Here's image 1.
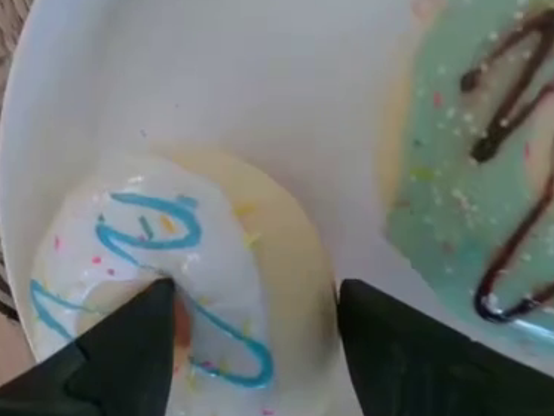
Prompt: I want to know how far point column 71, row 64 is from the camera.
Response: Roughly 131 millimeters.

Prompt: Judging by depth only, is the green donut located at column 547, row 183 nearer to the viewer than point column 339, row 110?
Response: Yes.

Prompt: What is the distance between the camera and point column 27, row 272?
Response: Roughly 129 millimeters.

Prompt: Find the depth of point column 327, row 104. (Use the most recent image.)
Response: Roughly 129 millimeters.

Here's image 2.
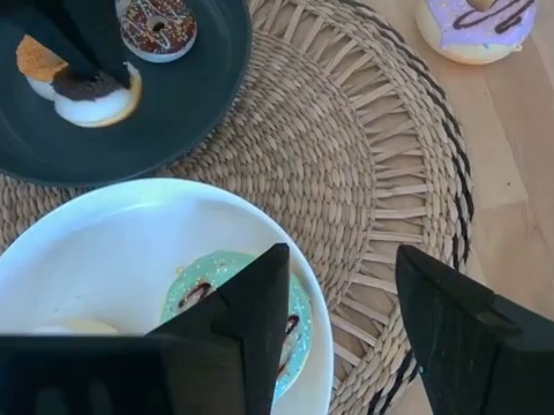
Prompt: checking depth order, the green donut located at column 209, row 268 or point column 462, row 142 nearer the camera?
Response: The green donut located at column 209, row 268.

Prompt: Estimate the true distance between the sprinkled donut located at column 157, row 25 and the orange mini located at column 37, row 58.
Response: Roughly 76 millimeters.

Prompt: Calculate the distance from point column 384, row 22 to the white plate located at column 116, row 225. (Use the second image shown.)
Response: Roughly 235 millimeters.

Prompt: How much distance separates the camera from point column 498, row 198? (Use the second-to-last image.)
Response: Roughly 91 millimeters.

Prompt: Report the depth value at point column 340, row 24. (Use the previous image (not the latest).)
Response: Roughly 125 millimeters.

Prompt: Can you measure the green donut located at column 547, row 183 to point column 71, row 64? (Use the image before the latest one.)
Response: Roughly 118 millimeters.

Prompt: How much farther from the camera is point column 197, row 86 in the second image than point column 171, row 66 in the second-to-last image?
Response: 119 millimeters.

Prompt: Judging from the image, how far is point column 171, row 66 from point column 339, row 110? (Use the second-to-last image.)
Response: Roughly 49 millimeters.

